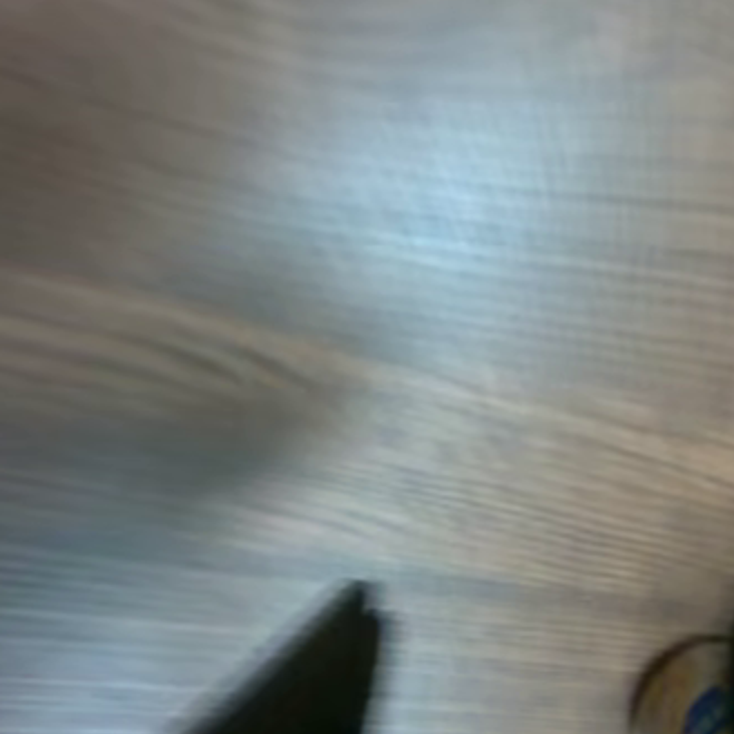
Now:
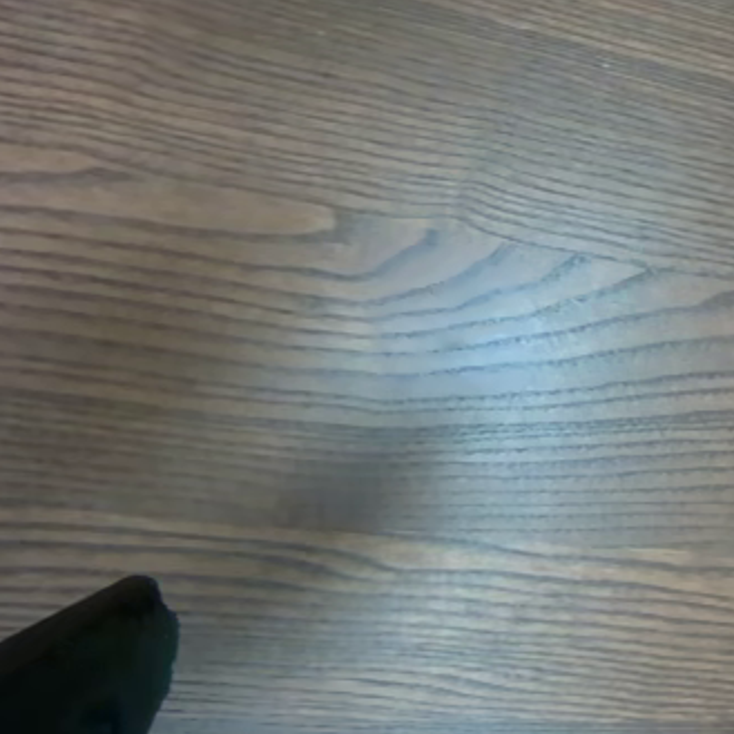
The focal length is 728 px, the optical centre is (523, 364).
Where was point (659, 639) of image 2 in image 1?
[603, 503]
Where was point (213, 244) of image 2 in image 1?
out of view
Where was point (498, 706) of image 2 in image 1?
[409, 554]
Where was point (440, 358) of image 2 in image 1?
[394, 121]
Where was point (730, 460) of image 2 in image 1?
[719, 315]
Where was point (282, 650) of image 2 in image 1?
[148, 458]
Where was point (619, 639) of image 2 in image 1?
[558, 497]
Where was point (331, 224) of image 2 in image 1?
out of view
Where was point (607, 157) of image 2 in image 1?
out of view
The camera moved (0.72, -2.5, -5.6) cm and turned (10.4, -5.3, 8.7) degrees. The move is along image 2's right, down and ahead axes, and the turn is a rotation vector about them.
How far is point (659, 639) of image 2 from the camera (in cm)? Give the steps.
In image 1: (603, 503)
Lens distortion: small
With the camera's turn undone = (603, 503) rotated by (-10.4, 5.3, -8.7) degrees = (710, 629)
Disparity in x = 710 - 659 = 51 px
Pixels from centre = 710 - 523 = 187 px
Depth = (focal length * move right - pixels from centre * move ahead) / disparity = (728 * 0.72 - 187 * (-5.6)) / 51 = (524.16 - (-1047.2)) / 51 = 1571.36 / 51 = 30.8 cm
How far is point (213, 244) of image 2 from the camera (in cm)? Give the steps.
In image 1: out of view, so can't triangulate
Estimated depth ~ 26.8 cm
